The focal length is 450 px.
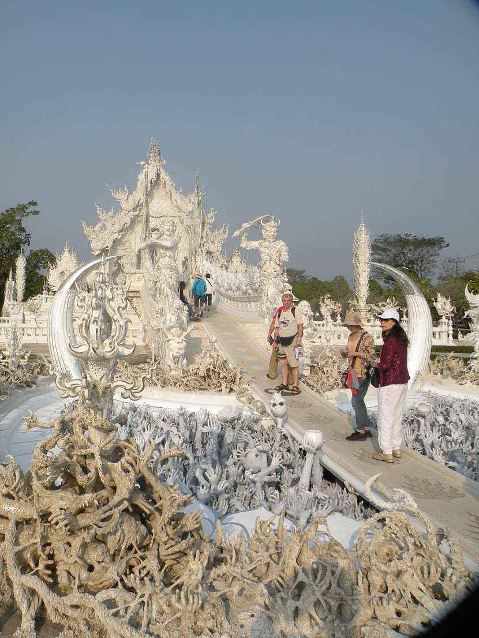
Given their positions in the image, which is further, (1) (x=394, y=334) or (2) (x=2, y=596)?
(1) (x=394, y=334)

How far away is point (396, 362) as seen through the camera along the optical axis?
415 centimetres

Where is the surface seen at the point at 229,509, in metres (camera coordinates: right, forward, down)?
(-0.08, 3.86, 1.65)

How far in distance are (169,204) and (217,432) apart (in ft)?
77.6

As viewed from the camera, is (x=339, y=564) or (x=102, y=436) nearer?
(x=339, y=564)

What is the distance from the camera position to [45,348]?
1388cm

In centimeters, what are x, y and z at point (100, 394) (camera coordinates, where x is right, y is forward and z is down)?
(-102, 326, 55)

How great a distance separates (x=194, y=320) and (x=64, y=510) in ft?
30.0

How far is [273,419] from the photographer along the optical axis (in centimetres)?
546

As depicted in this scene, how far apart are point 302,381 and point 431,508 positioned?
421 centimetres

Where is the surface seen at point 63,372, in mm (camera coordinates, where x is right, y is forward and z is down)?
(-2285, 5805, 694)

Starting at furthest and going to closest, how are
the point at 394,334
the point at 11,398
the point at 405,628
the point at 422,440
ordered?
the point at 11,398 → the point at 422,440 → the point at 394,334 → the point at 405,628

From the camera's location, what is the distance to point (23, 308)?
20.5 meters

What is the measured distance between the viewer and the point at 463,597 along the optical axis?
199cm

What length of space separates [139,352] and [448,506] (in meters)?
8.70

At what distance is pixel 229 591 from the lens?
2.15m

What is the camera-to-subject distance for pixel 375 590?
2072 mm

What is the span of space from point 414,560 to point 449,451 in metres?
3.31

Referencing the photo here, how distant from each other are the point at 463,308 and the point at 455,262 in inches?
590

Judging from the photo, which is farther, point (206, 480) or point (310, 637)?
point (206, 480)

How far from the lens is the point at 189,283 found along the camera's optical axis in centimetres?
2155

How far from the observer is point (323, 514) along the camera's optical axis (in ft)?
11.6

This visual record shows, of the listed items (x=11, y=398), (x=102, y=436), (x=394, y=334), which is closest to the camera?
(x=102, y=436)
